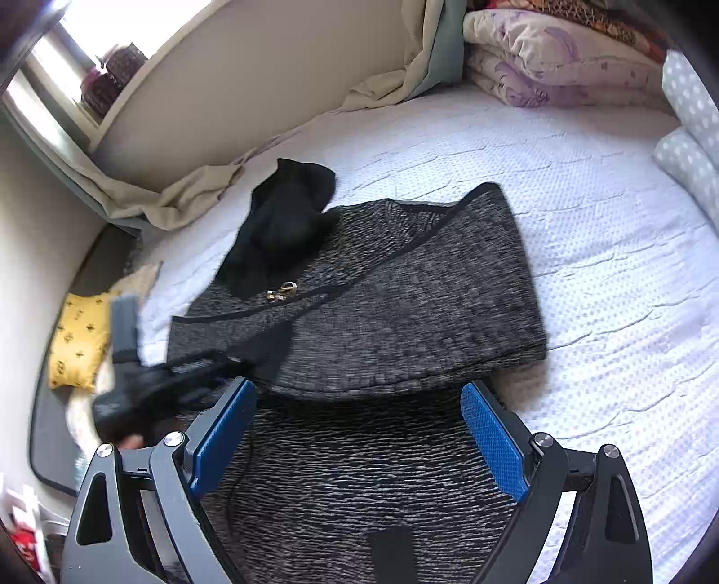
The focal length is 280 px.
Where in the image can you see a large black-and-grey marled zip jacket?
(404, 309)

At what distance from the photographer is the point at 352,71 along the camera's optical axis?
549mm

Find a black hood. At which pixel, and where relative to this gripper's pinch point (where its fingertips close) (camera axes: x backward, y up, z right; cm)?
[282, 224], offset (-23.0, 15.0, -10.1)

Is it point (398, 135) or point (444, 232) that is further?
point (398, 135)

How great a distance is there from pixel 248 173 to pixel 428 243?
0.63 metres

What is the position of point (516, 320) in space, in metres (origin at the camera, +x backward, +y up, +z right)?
(-0.160, -0.009, 0.104)

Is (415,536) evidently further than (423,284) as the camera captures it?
No

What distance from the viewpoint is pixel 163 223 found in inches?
26.90

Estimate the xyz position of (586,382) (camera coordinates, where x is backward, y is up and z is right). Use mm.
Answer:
(-144, -55, 168)

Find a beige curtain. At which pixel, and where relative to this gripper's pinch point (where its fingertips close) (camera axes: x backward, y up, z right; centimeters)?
[188,197], offset (-56.6, 37.4, -51.5)

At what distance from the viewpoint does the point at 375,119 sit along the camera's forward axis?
0.50 meters

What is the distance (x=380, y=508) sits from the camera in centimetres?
15.8

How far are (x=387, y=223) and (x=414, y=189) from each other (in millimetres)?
82

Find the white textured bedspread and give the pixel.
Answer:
(606, 269)

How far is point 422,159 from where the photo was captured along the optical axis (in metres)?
0.35

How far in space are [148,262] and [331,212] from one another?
786mm

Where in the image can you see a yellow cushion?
[76, 341]

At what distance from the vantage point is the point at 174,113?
1.805ft

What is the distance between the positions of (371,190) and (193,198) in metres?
0.63

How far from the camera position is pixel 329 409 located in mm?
235

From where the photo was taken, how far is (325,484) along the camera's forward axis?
0.19m

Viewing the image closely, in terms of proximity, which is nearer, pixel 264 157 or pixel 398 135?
pixel 398 135
